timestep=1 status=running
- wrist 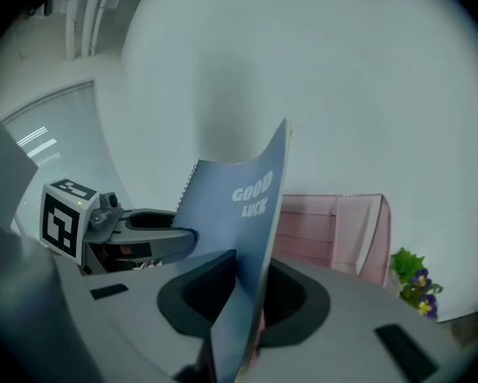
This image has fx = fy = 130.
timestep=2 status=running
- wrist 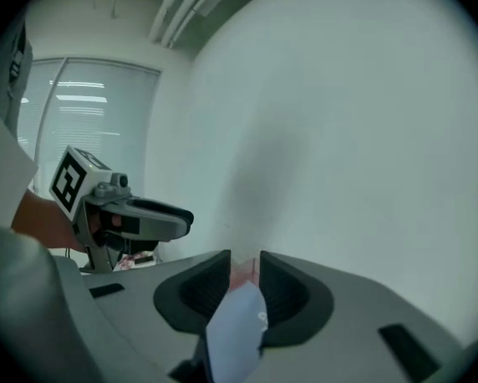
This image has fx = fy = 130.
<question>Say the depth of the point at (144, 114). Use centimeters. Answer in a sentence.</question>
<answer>The distance from the camera to the point at (144, 114) comes out to 90.6 centimeters.</answer>
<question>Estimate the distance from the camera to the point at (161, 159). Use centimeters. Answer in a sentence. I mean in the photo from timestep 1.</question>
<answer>The range from the camera to the point at (161, 159) is 55.8 centimeters.</answer>
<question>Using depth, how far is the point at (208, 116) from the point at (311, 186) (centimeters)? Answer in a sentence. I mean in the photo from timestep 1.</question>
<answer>The direct distance between the point at (208, 116) and the point at (311, 186) works out to 35.0 centimeters.</answer>
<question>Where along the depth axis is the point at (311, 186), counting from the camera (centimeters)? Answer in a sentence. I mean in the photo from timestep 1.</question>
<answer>The point at (311, 186) appears at a camera distance of 27.1 centimeters.</answer>
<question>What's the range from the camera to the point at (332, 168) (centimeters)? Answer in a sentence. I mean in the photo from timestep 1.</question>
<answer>The photo places the point at (332, 168) at a depth of 22.7 centimeters.</answer>
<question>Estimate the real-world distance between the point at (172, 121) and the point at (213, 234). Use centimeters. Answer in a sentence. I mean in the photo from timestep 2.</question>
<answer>The segment joining the point at (172, 121) and the point at (213, 234) has a length of 74.9 centimeters.</answer>
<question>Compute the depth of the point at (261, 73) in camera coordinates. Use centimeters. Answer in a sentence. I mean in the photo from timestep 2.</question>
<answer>The point at (261, 73) has a depth from the camera of 34.5 centimeters.</answer>
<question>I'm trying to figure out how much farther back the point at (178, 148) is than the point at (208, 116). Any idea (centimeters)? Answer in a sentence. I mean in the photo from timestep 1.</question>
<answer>From the viewpoint, the point at (178, 148) is farther than the point at (208, 116) by approximately 13.7 centimeters.</answer>
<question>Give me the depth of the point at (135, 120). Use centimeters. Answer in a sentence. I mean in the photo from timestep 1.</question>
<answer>In camera coordinates, the point at (135, 120) has a depth of 54.2 centimeters.</answer>
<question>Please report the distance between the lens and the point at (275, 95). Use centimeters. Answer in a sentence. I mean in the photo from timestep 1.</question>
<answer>In camera coordinates, the point at (275, 95) has a depth of 22.6 centimeters.</answer>
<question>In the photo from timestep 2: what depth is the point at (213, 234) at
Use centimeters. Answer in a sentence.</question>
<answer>The photo places the point at (213, 234) at a depth of 49.8 centimeters.</answer>
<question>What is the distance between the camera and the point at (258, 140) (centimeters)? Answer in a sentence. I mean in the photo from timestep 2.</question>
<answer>The estimated depth of the point at (258, 140) from the camera is 36.8 centimeters.</answer>
